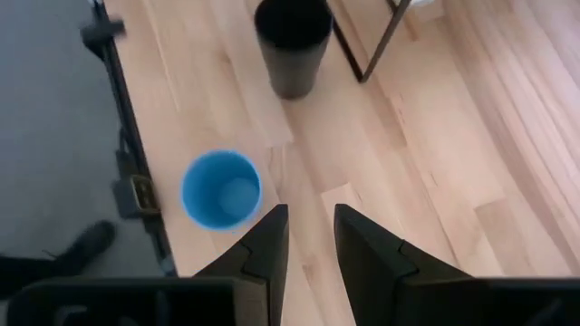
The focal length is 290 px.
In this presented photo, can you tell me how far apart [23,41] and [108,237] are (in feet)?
3.339

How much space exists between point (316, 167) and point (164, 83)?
0.803 ft

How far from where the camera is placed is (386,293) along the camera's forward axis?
0.065 m

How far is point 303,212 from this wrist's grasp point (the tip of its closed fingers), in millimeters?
269

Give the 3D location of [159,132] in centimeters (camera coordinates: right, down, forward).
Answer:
(-17.4, -4.3, 39.8)

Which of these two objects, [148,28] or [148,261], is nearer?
[148,28]

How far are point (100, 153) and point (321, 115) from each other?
3.818ft

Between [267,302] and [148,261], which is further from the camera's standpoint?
[148,261]

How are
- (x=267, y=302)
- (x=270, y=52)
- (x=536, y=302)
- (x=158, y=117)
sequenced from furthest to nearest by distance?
(x=158, y=117), (x=270, y=52), (x=267, y=302), (x=536, y=302)

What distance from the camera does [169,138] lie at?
396mm

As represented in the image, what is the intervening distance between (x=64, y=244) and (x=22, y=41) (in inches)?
38.09

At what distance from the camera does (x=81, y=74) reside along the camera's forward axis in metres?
1.298

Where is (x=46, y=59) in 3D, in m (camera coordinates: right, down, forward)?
(-1.092, -0.477, 1.317)

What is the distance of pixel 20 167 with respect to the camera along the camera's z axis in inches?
47.82

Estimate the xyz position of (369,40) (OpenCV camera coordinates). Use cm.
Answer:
(12.1, -18.2, 42.8)

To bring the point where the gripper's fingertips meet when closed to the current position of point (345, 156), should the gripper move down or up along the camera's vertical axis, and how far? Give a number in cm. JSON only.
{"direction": "up", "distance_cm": 2.9}

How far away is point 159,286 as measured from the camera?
3.5cm

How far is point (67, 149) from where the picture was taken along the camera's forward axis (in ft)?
4.016

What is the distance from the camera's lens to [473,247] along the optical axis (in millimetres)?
365

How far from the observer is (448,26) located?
433 mm

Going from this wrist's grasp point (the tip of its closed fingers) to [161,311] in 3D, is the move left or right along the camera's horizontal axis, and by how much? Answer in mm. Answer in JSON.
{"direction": "left", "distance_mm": 26}

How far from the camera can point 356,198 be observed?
1.240ft

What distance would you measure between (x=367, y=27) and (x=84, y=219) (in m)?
1.253

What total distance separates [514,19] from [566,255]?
0.340m

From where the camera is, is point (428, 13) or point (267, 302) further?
point (428, 13)

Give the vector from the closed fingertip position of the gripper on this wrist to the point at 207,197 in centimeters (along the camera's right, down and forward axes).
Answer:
(-10.5, 2.2, 24.1)

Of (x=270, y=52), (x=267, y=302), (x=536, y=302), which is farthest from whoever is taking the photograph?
(x=270, y=52)
